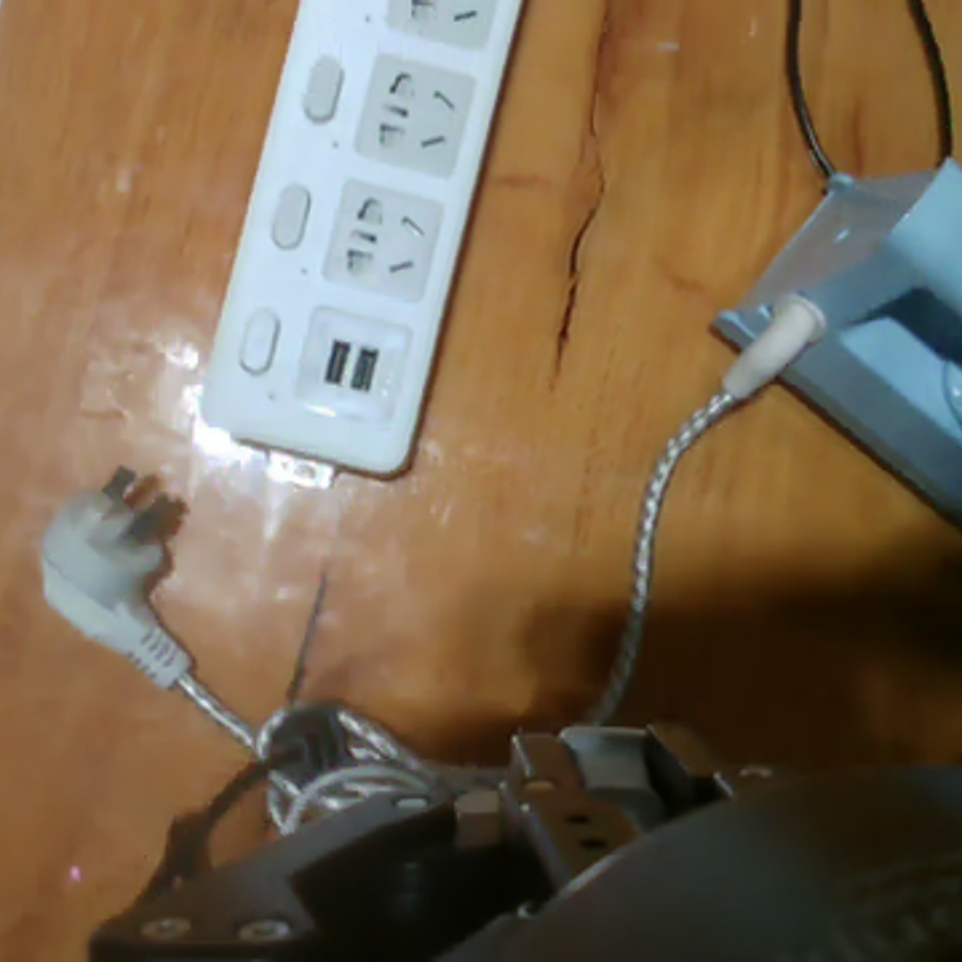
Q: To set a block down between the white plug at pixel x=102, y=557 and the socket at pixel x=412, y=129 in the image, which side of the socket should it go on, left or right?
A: left
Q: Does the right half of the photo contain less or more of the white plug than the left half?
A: less
